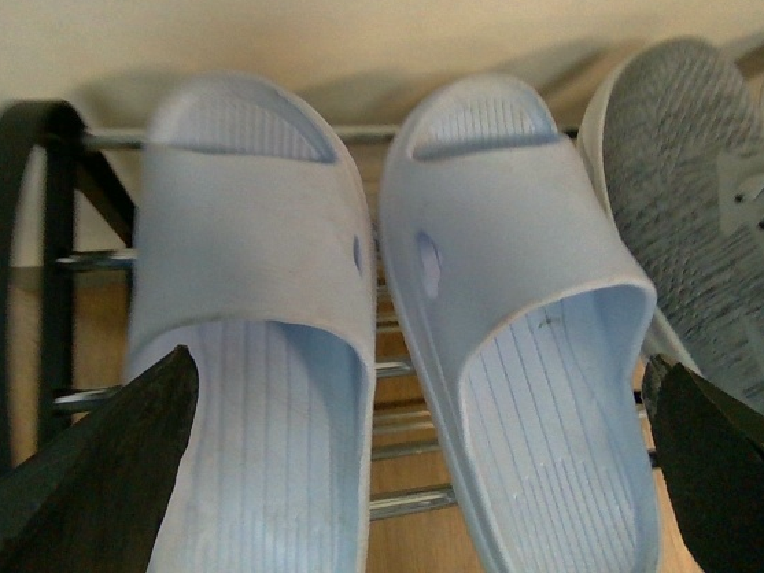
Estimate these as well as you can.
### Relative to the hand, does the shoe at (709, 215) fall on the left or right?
Right

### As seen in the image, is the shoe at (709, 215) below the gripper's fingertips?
No

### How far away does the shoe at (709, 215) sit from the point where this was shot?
22.8cm

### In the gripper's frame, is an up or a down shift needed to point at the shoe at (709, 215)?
Down

